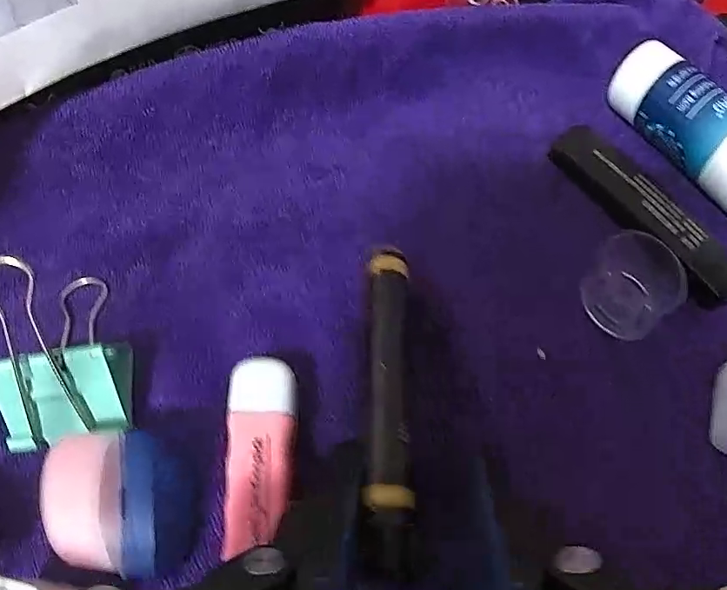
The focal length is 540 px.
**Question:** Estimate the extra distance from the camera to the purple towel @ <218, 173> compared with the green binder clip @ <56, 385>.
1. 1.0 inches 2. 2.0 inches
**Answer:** 2. 2.0 inches

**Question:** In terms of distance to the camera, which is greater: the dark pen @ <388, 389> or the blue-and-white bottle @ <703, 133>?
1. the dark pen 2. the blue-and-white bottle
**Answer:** 2. the blue-and-white bottle

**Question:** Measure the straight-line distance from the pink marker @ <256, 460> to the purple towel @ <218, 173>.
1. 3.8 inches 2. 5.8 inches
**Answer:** 1. 3.8 inches

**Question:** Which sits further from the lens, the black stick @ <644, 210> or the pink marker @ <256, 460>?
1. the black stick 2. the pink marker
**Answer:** 1. the black stick

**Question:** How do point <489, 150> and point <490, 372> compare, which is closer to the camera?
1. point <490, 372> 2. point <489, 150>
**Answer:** 1. point <490, 372>

